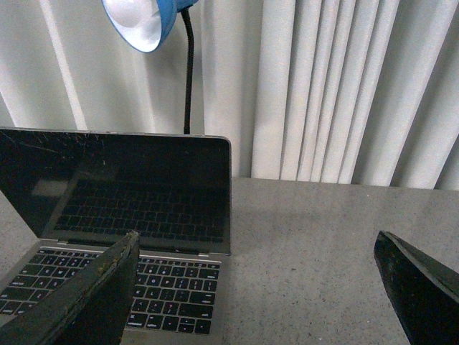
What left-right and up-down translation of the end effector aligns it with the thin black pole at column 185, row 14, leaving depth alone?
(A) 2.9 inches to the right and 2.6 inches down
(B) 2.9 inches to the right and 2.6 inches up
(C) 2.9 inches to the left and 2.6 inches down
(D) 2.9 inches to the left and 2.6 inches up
D
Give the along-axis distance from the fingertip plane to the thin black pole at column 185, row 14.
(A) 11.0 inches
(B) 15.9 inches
B
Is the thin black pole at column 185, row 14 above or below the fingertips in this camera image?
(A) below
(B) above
B
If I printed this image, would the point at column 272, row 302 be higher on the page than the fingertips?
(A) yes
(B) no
B
